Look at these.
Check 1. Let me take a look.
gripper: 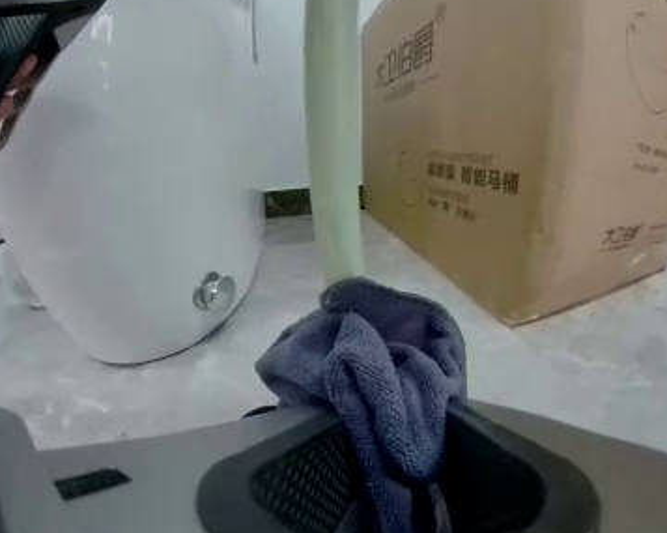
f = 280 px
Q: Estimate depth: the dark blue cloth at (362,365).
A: About 8.9 centimetres
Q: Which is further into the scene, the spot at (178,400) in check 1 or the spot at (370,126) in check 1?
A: The spot at (370,126) in check 1
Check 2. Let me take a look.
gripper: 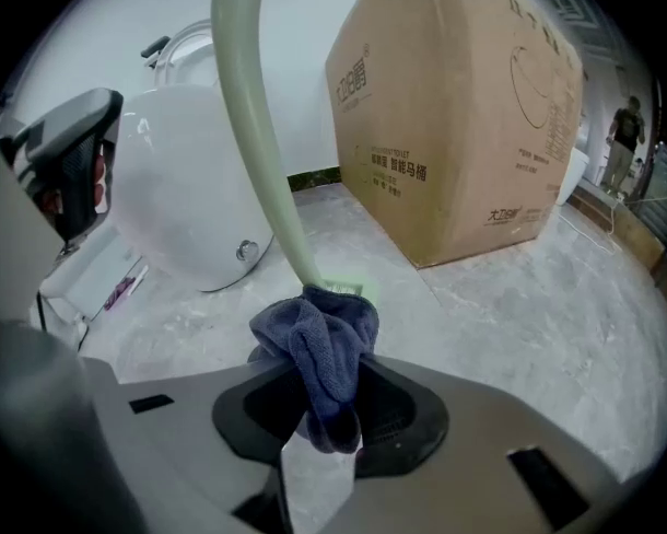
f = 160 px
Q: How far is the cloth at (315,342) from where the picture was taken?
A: About 8.4 centimetres
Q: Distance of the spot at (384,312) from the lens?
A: About 27.7 centimetres
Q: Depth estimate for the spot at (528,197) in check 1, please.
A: About 27.4 centimetres
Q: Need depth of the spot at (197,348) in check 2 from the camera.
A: About 25.8 centimetres
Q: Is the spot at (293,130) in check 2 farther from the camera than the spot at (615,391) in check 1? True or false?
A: True
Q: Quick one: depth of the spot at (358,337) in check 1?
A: About 9.9 centimetres
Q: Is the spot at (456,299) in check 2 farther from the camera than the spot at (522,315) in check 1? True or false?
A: False
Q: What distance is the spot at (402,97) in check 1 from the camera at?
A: About 54.4 centimetres
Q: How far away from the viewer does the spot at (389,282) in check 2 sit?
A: About 32.7 centimetres
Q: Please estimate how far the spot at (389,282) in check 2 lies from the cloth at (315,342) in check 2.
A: About 27.3 centimetres
